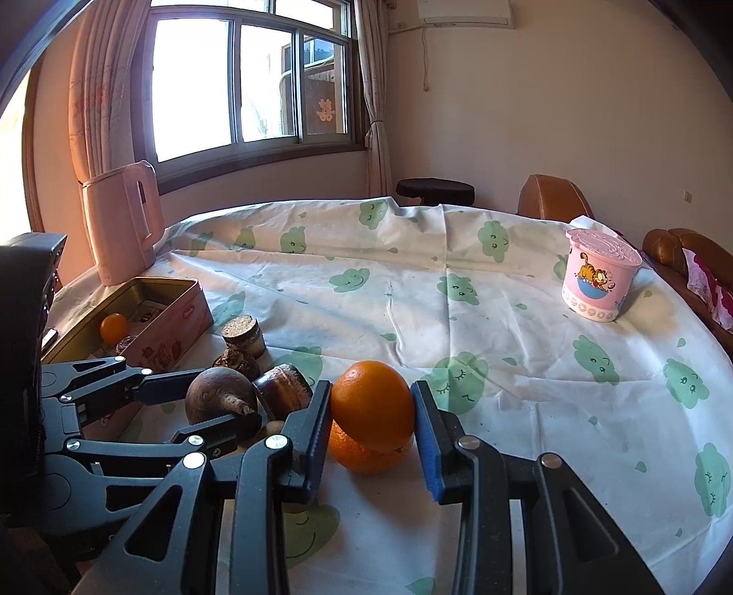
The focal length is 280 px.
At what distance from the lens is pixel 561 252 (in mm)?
326

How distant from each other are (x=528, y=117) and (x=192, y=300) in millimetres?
2465

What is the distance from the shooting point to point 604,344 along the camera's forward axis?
8.41 inches

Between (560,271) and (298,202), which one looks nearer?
(560,271)

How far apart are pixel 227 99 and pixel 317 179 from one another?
859 mm

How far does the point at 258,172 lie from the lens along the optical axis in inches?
52.31

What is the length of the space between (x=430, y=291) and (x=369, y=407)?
0.217 meters

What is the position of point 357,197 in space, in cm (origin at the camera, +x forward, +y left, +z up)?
(218.9, 9.9, 97.4)

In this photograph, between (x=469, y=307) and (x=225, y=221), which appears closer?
(x=469, y=307)

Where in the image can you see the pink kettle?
(122, 224)

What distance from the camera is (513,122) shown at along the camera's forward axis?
5.327 ft

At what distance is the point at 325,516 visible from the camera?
11.9 centimetres

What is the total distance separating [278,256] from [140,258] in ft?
0.999

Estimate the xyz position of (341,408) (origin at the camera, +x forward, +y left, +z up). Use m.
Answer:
(0.103, 0.011, -0.036)

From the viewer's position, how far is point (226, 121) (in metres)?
1.109

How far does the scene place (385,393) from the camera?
0.103 m

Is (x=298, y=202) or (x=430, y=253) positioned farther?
(x=298, y=202)

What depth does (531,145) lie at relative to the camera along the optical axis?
1.656 m
